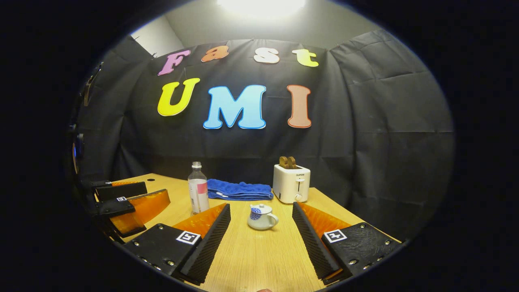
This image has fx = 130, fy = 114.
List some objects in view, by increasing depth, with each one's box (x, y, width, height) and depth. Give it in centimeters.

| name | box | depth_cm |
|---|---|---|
| white ceramic teapot | [247, 204, 32, 26] | 30.4 |
| clear plastic bottle | [188, 161, 21, 54] | 32.9 |
| white toaster | [272, 165, 38, 39] | 48.0 |
| blue towel | [207, 179, 66, 22] | 54.7 |
| yellow letter U | [157, 78, 43, 38] | 62.8 |
| blue letter M | [203, 85, 63, 44] | 69.0 |
| brown letter I | [287, 85, 24, 43] | 72.7 |

